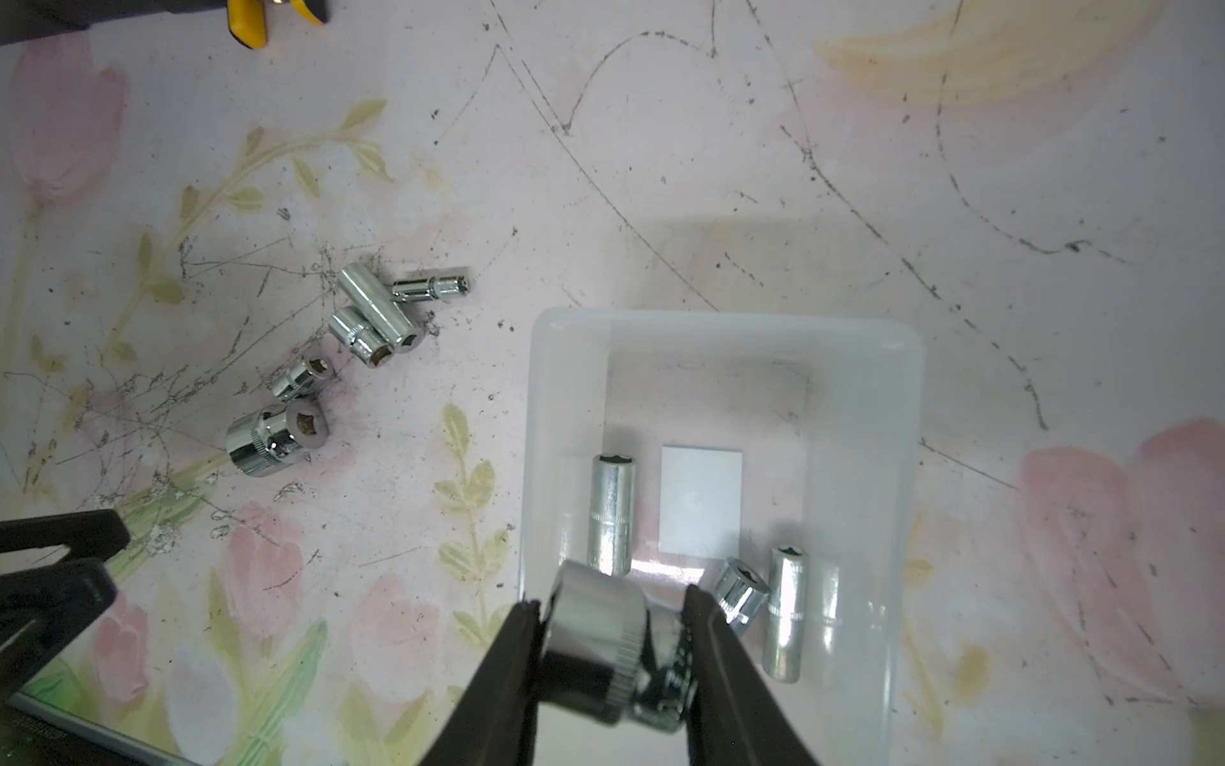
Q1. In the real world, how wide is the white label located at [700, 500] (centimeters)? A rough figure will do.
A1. 4

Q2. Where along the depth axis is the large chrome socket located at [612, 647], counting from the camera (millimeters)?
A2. 79

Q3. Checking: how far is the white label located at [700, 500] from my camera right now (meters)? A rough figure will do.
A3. 0.19

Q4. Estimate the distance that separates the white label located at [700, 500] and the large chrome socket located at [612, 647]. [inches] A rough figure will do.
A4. 5

